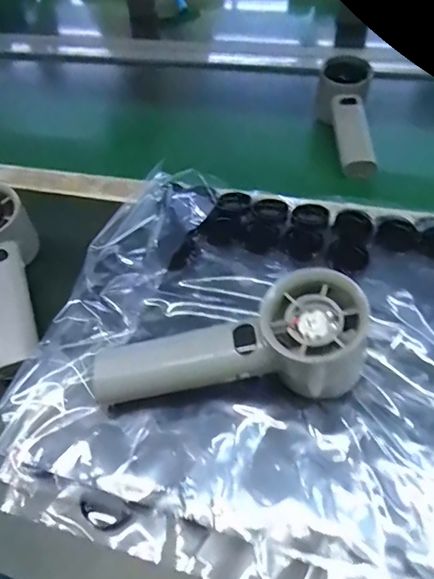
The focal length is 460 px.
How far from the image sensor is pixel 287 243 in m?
0.351

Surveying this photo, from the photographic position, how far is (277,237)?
356 millimetres

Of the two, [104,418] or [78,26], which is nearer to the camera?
[104,418]

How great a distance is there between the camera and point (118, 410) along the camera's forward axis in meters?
0.278

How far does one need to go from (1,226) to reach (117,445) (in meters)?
0.201

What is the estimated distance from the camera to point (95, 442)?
0.896ft

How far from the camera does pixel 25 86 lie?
106.4cm

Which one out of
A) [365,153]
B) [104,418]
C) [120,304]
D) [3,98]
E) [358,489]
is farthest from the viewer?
[3,98]

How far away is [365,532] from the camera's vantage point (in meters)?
0.240

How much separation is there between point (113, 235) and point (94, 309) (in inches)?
2.75

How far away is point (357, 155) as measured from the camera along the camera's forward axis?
0.451m

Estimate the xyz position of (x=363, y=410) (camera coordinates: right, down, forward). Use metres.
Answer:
(0.085, 0.070, 0.267)

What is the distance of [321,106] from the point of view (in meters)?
0.542

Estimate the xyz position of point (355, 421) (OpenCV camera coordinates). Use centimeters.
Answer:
(8.0, 7.6, 26.5)

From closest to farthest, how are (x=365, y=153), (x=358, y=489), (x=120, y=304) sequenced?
(x=358, y=489)
(x=120, y=304)
(x=365, y=153)

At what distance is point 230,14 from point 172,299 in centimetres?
111.0

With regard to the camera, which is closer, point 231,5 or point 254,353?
point 254,353

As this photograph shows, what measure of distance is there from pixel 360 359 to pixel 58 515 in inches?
7.70

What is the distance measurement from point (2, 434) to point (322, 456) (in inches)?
7.22

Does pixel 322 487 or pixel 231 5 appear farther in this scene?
pixel 231 5

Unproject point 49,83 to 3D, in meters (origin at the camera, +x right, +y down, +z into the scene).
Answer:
(-0.403, -0.497, 1.106)

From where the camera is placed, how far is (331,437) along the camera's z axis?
26.2cm

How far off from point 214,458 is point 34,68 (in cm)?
109.0
